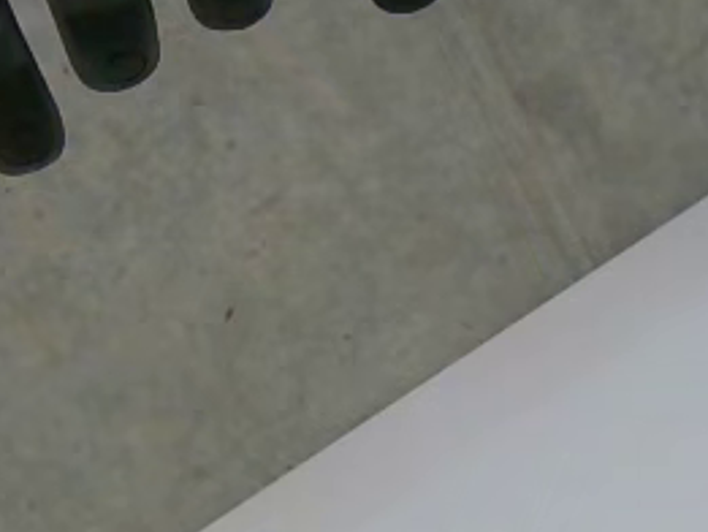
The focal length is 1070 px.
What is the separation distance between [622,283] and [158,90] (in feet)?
0.948

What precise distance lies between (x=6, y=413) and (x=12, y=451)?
0.87 inches

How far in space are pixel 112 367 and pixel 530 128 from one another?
0.959 ft

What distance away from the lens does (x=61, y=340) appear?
0.622m

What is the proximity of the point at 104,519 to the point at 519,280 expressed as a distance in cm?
29.3

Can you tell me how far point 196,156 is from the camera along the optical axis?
2.084ft

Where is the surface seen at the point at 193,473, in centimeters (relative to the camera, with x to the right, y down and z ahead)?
(-9.5, 12.5, 63.8)

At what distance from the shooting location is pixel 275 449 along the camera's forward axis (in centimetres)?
64.6

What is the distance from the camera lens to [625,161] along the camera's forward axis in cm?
68.9

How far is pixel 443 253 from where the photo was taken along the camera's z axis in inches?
26.22

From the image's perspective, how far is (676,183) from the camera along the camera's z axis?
69.6 cm

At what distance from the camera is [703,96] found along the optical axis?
699mm

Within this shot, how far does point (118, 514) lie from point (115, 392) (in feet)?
0.240

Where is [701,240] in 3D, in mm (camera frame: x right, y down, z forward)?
(205, -15, 622)

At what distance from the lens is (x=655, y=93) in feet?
2.271

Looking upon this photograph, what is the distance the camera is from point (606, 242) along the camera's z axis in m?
0.686

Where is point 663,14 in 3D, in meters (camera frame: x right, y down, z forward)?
(0.198, -0.159, 0.692)

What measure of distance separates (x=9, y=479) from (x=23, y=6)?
26.1 centimetres
